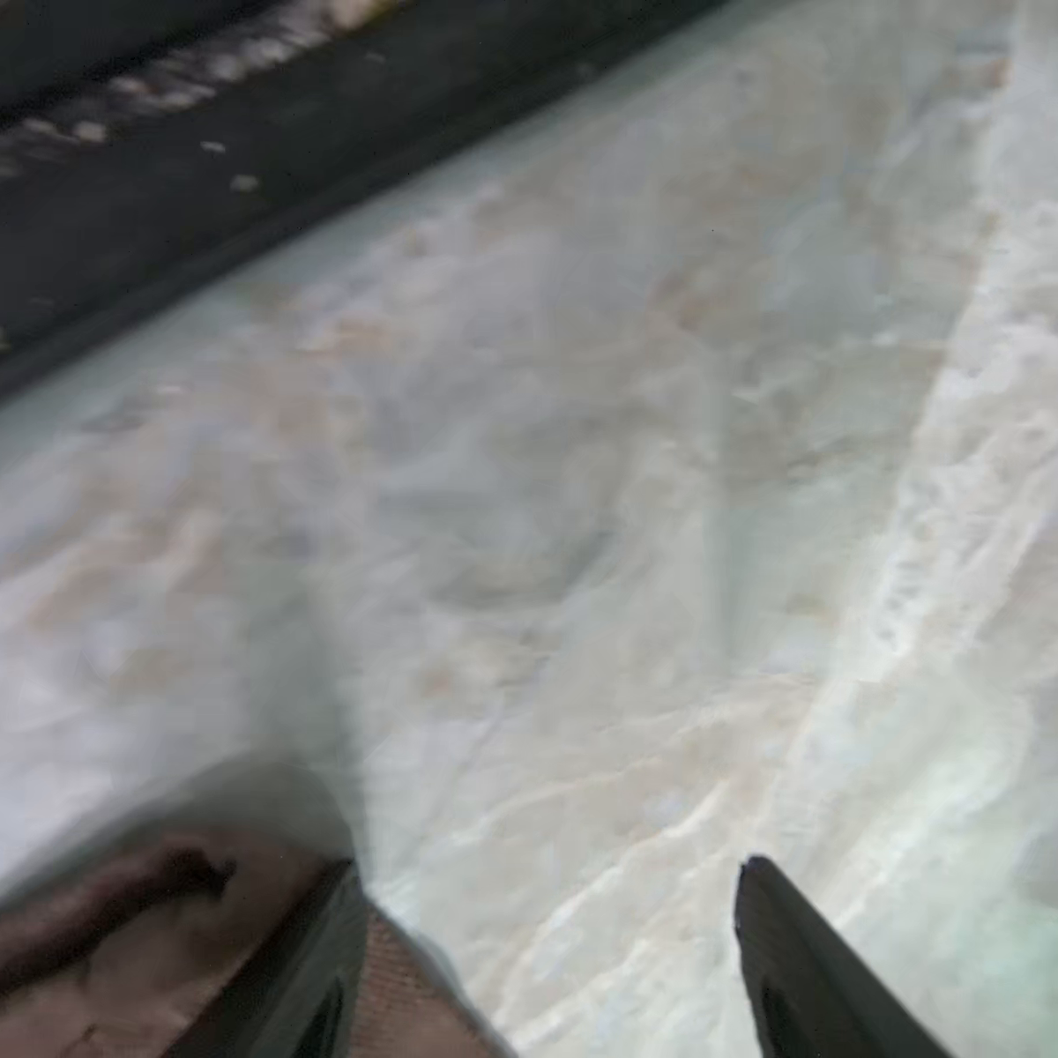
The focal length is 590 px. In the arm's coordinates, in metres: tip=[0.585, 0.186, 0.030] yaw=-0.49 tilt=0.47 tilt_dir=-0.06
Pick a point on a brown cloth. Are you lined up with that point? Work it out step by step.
Brown cloth: at (87, 975)
Spot straight below the gripper: (506, 820)
Error right in the picture ~ -0.062 m
Error up in the picture ~ 0.001 m
Picture right, in the arm's axes = (cos(yaw), sin(yaw)) = (cos(-0.49), sin(-0.49)) = (0.882, -0.471)
Picture up, in the arm's axes = (-sin(yaw), cos(yaw)) = (0.471, 0.882)
Move = error right * picture right + error up * picture up = -0.062 * (0.882, -0.471) + 0.001 * (0.471, 0.882) = (-0.054, 0.030) m
Goal = tip + move = (0.585, 0.186) + (-0.054, 0.030) = (0.531, 0.216) m
Distance to move = sqrt((-0.054)**2 + 0.030**2) = 0.062 m
Lined up (within 0.02 m)? 0.062 >= 0.02, so no
